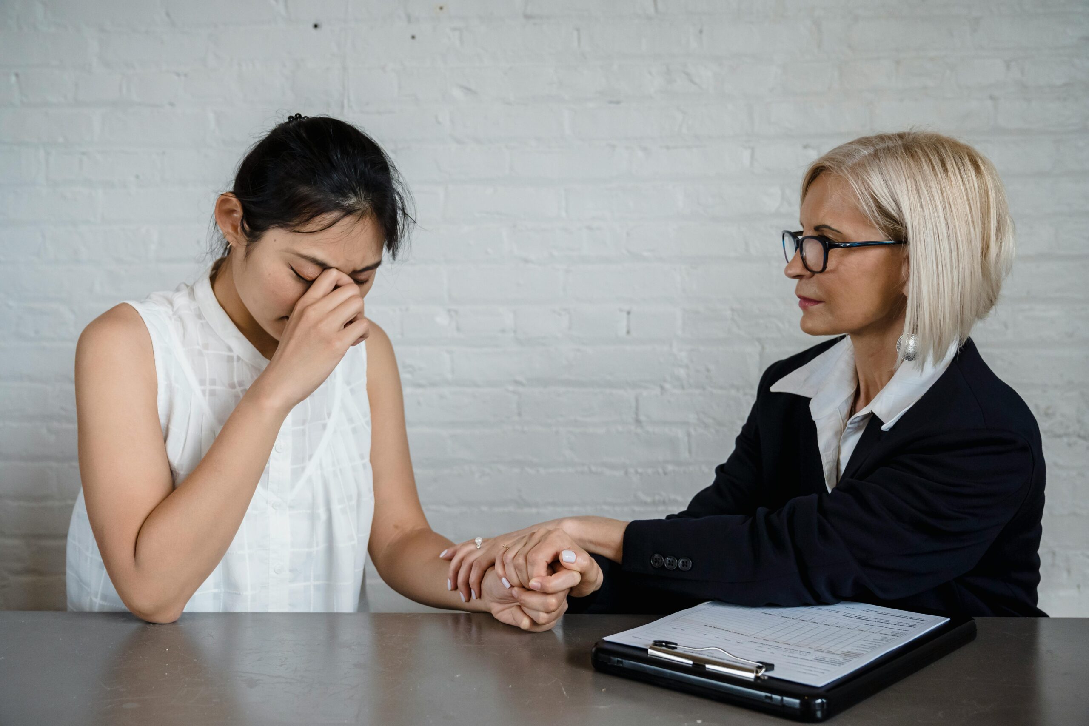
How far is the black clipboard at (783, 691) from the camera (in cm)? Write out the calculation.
Opposite edges: (592, 662), (970, 641)
Actual span ≈ 36.2 cm
Span in pixels = √((970 − 592)² + (662 − 641)²) = 379 px
Focal length ≈ 860 px
Distance from the camera = focal length × actual span / span in pixels = 860 × 36.2 / 379 = 82.1 cm
